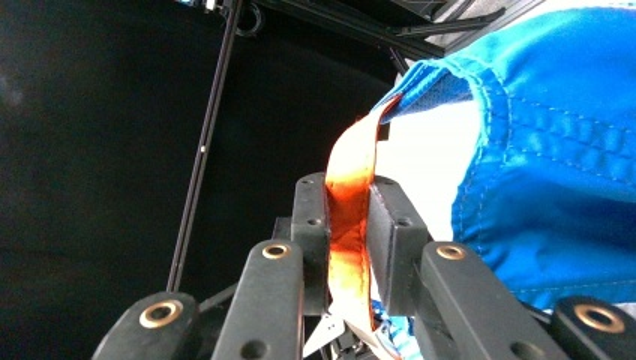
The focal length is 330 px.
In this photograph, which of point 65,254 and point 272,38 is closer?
point 65,254

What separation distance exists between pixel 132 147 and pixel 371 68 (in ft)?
3.692

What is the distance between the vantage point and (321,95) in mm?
1484

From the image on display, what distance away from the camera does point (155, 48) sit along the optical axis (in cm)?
121.8

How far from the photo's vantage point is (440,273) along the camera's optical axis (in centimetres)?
6.8

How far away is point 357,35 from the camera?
1461 mm

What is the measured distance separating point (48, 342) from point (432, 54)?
1894 millimetres

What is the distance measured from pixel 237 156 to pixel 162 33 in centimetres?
54.2

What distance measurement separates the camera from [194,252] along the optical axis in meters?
1.212

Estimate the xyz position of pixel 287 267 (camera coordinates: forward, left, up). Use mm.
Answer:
(70, 6, -19)

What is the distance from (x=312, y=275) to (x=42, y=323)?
4.443 ft

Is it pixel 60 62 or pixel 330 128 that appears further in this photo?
pixel 330 128

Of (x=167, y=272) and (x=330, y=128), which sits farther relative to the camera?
(x=330, y=128)

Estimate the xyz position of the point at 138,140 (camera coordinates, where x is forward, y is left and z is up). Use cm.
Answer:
(117.0, 64.3, 14.7)

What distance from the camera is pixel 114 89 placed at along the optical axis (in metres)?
1.154

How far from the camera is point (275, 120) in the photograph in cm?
138.1

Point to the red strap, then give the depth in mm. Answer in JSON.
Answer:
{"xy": [348, 218], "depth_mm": 122}

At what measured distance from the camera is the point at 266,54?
139.4 cm
